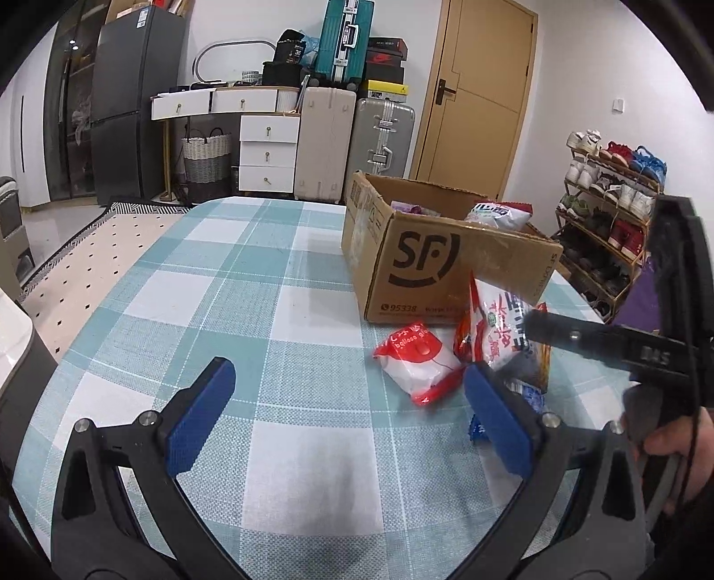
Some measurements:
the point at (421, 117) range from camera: 94.0 in.
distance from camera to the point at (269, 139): 68.7 in.
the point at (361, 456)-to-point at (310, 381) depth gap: 2.0 in.
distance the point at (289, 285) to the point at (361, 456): 8.5 in.
